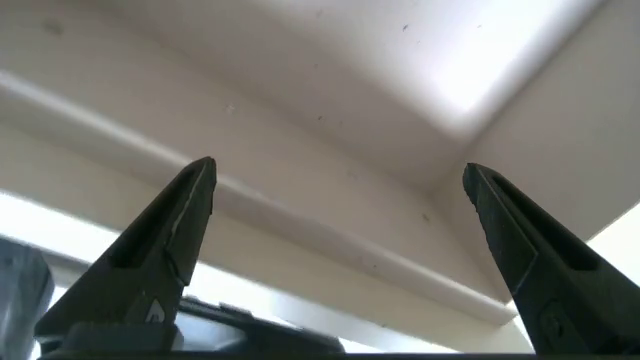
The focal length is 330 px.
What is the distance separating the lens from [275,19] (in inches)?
10.05

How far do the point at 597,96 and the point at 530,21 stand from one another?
0.089m

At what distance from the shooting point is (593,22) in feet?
0.785

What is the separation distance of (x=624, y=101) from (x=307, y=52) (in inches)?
8.48

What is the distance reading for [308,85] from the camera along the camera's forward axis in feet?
0.936

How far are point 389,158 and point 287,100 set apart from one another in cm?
11.5

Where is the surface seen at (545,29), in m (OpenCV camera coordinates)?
(0.183, -0.121, 0.263)

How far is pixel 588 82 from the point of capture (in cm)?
22.4

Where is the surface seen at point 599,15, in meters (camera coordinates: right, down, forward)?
(0.203, -0.119, 0.237)

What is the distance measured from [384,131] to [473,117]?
0.083 m

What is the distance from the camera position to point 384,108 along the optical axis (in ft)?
0.987

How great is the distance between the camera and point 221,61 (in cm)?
26.9

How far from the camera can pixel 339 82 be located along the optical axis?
11.26 inches

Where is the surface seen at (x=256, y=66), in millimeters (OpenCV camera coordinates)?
(-52, -94, 273)

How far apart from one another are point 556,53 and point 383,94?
136 mm

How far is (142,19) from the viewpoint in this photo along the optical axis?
0.247 metres

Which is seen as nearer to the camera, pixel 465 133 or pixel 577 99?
pixel 577 99

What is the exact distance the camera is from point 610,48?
0.721 feet

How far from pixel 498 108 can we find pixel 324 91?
156mm
